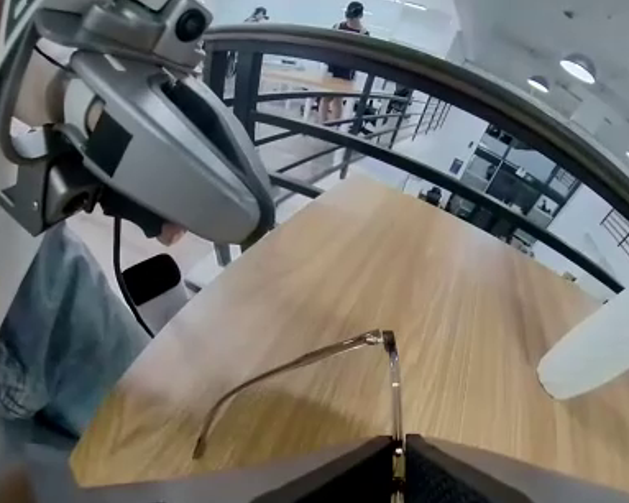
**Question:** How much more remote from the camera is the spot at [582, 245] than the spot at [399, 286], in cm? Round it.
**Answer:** about 325 cm

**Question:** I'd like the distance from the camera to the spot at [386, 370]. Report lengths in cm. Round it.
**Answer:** about 19 cm

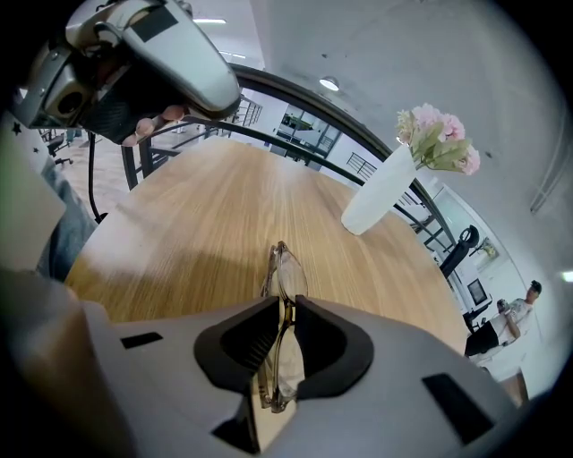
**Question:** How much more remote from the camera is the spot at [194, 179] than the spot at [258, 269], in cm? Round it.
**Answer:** about 5 cm

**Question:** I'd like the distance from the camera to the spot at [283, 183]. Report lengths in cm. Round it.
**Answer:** about 30 cm

